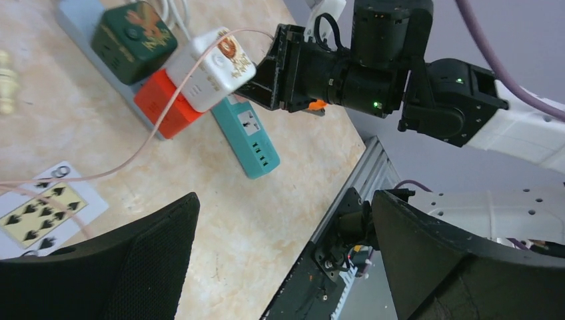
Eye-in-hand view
If the arm drove the camera straight at either of the pale blue power strip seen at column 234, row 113 or the green cube seen at column 134, row 40 at the same speed, which would leave more time to stop before impact? the pale blue power strip
Scanning the photo from right to left, which object comes up first: the card seen at column 38, row 227 or the white cube socket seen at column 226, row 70? the white cube socket
If y coordinates were measured upward from the bottom edge of the photo, which of the card seen at column 38, row 227 or the pale blue power strip would have the smaller y? the card
For a person standing opposite the camera and facing it, which side of the white cube socket is the green cube seen at column 134, row 40 on from their point of view, left or right? right
If a gripper meant to grasp the rightmost of the pale blue power strip or the green cube seen at column 134, row 40 in the image slipped onto the other one, which did it end up grasping? the green cube
If the pale blue power strip gets picked up only if it is not closer to the camera than the white cube socket, does the pale blue power strip get picked up? yes
